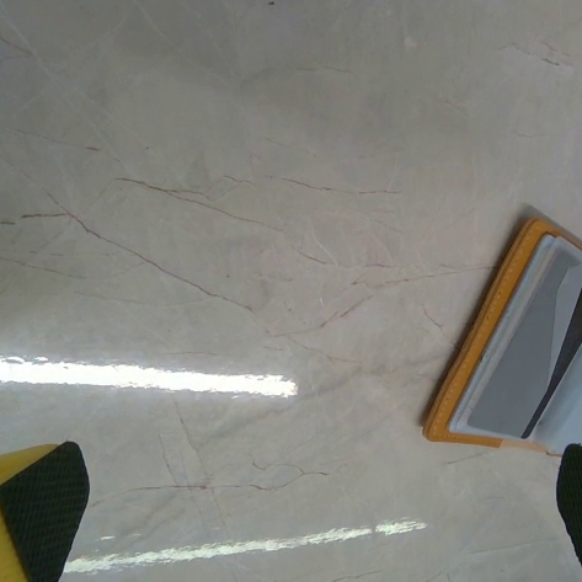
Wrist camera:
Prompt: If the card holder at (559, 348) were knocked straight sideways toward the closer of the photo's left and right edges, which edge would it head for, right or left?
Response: Right

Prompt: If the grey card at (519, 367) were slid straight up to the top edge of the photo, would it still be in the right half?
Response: Yes

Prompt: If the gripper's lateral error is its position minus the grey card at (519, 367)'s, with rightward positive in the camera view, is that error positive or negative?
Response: Negative

